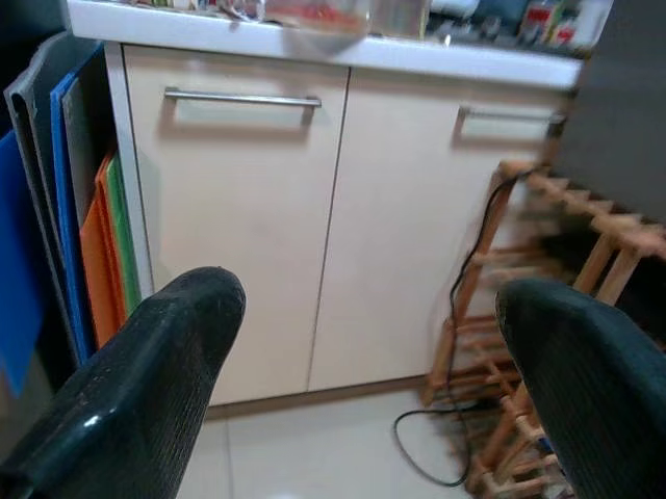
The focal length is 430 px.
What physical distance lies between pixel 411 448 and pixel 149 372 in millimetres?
957

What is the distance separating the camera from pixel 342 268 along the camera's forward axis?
29.43 inches

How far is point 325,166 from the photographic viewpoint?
63.8 centimetres

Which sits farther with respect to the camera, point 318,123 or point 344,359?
point 344,359

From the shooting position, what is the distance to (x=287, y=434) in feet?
2.96

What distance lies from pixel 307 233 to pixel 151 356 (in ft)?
2.06

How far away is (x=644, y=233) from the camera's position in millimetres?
514

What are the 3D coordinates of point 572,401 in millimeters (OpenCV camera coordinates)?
(43, 27, 73)

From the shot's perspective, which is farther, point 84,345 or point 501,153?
point 501,153

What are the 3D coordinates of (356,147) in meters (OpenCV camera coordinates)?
(0.038, -0.154, 0.636)

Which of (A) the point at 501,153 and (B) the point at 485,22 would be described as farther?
(B) the point at 485,22

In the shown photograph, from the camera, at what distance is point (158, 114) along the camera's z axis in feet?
1.76

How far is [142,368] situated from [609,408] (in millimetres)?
71

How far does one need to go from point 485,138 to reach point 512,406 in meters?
0.47

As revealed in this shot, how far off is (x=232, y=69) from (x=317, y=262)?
1.096 ft

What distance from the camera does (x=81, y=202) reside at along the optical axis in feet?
1.61

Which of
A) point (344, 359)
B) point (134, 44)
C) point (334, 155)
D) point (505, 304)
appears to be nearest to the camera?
point (505, 304)

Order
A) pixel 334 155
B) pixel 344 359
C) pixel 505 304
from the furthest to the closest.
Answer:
pixel 344 359 > pixel 334 155 > pixel 505 304

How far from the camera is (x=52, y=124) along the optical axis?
0.44 m

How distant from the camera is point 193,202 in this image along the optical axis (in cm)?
60.6

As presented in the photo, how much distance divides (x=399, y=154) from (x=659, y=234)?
0.36 meters

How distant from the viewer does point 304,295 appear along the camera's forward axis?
2.481 ft

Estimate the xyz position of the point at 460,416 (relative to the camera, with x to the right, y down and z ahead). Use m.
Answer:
(0.289, 0.373, 0.936)
